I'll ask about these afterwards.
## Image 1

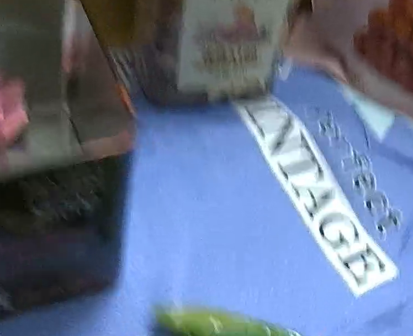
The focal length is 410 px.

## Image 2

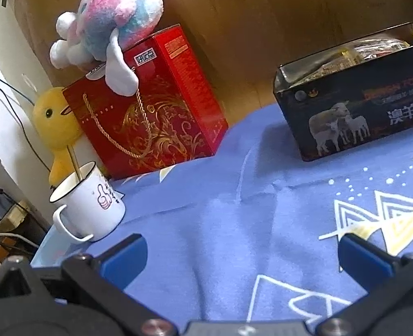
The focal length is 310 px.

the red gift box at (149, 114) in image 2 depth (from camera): 45 centimetres
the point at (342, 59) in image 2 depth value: 32 centimetres
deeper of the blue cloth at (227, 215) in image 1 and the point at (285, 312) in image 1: The blue cloth at (227, 215) in image 1
